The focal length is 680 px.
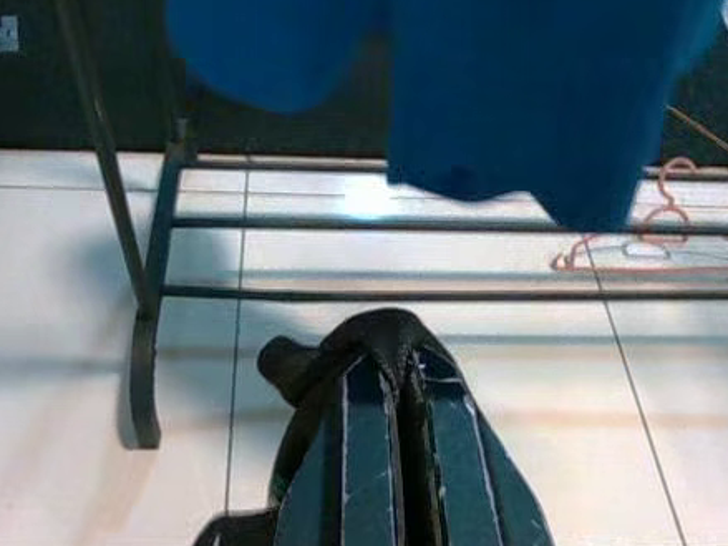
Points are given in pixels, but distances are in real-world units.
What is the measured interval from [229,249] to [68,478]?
0.38 meters

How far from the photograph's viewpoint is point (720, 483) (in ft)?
3.02

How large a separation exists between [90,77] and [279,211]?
55.3 cm

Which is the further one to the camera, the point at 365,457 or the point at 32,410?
the point at 32,410

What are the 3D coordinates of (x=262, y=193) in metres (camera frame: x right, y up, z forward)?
(-0.163, 0.128, 1.086)

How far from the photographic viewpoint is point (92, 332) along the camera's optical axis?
90.6 cm

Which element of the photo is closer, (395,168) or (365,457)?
(365,457)

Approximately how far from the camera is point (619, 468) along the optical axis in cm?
91.1

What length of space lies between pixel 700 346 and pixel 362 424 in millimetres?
1083

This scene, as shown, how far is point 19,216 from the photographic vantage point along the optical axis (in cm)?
99.7

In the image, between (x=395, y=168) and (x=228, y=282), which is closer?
(x=395, y=168)

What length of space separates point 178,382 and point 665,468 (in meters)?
0.66

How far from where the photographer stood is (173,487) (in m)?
0.81

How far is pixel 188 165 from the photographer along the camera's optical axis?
3.544 ft

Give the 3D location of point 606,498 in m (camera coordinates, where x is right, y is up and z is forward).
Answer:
(0.311, -0.289, 0.886)

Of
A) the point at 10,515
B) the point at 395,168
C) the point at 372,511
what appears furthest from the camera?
the point at 10,515

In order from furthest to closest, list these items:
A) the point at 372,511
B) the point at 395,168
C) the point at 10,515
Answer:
the point at 10,515 → the point at 395,168 → the point at 372,511

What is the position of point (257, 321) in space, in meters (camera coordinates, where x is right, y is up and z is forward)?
(-0.148, -0.067, 0.949)

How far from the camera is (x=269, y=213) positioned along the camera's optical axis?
1064mm

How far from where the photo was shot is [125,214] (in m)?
0.65

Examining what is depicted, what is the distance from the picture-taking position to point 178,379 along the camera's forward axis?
0.89 m

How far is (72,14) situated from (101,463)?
54.4 centimetres

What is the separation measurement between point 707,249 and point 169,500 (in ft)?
3.02
